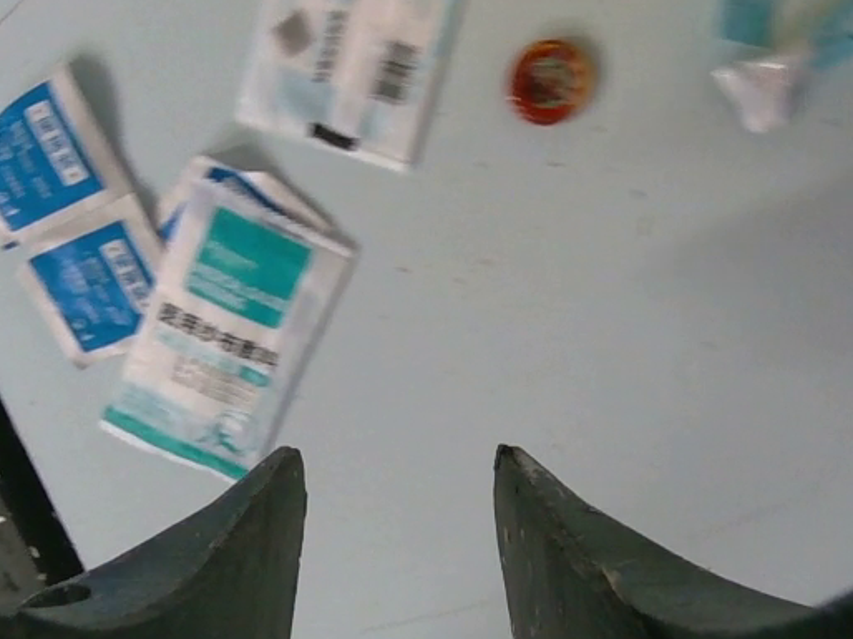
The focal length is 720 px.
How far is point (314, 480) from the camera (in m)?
0.273
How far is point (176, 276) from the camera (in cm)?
25.0
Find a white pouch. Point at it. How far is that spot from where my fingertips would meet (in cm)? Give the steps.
Where the fingertips would meet: pixel (398, 460), depth: about 14.9 cm
White pouch: pixel (256, 271), depth: about 24.8 cm
Ahead = object depth - fingertip depth = 24.8 - 14.9 = 9.9 cm
Right of the fingertips: about -5.0 cm
Down from the fingertips: about -5.4 cm
Distance = sqrt(ahead^2 + right^2 + down^2) = sqrt(9.9^2 + (-5.0)^2 + (-5.4)^2) = 12.3 cm
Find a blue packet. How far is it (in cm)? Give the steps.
Location: (45, 168)
Opposite edges: (6, 108), (67, 220)
Span in pixels = sqrt((67 - 6)^2 + (220 - 108)^2) = 128 px
Real span: about 4.0 cm
Distance from the camera = focal length * real span / span in pixels = 720 * 4.0 / 128 = 22.5 cm
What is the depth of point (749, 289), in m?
0.250
